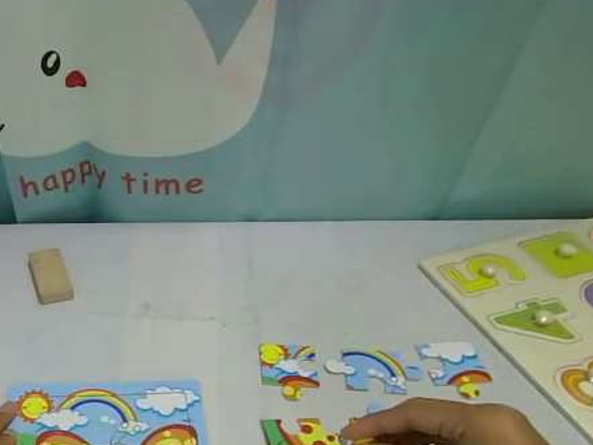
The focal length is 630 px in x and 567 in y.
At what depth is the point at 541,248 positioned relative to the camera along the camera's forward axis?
665mm

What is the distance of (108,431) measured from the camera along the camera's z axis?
430 mm

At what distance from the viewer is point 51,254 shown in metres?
0.55

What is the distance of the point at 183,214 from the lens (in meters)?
0.63

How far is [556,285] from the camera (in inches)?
24.86

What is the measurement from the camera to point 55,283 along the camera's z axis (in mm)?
522

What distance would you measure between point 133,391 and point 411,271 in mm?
279

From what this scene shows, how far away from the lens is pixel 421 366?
1.771 feet

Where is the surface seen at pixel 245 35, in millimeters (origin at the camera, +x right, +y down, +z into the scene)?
(-38, -144, 489)

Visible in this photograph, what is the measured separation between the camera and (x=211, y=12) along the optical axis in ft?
1.54

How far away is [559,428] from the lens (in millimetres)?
518

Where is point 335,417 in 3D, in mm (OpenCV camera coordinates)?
(31, 155, 482)

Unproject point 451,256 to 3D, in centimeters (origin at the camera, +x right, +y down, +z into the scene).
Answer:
(12.7, 3.6, 64.4)
